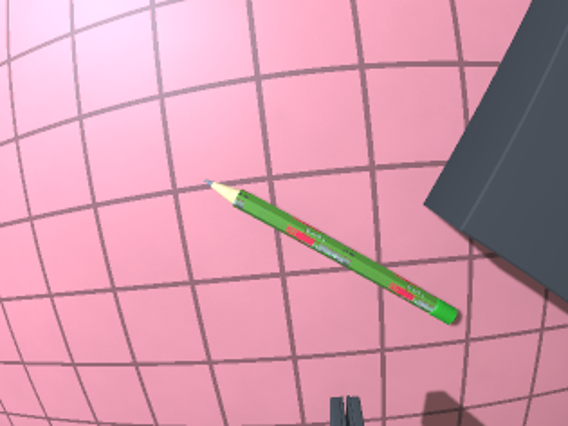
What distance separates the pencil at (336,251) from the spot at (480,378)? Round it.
11 centimeters.
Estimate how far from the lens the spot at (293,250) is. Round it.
18 centimeters.
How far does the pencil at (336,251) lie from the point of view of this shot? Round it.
17 centimeters.
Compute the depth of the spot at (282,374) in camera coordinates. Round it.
19 centimeters.
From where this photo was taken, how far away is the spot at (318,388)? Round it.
19 centimeters.
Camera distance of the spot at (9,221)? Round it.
19 centimeters.
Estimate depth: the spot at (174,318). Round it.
19 centimeters.
